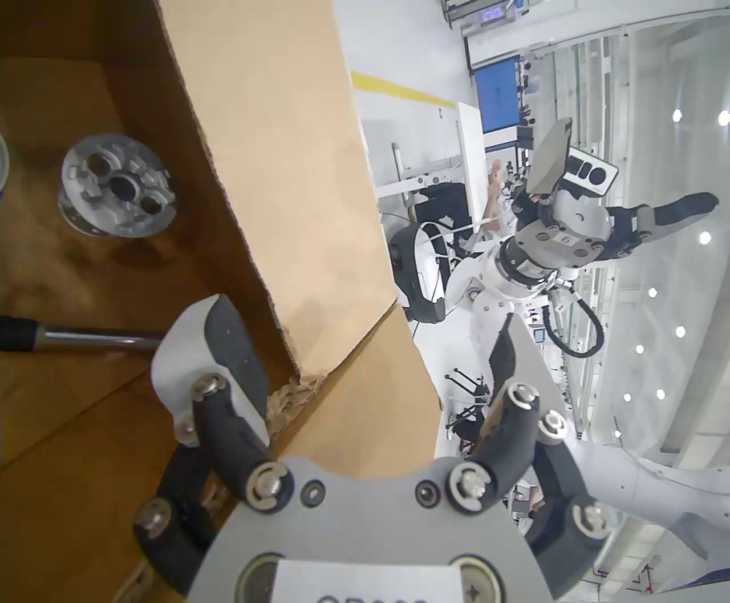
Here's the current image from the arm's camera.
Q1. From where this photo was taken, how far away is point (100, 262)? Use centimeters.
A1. 17.0 cm.

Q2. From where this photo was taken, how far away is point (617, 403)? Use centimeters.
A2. Roughly 579.4 cm from the viewpoint.

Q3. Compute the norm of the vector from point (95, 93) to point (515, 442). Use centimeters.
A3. Looks like 29.8 cm.

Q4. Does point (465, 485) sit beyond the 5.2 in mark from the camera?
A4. No.

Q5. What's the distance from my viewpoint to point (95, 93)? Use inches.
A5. I'd estimate 6.4 in.

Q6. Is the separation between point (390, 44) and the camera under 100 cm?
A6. No.

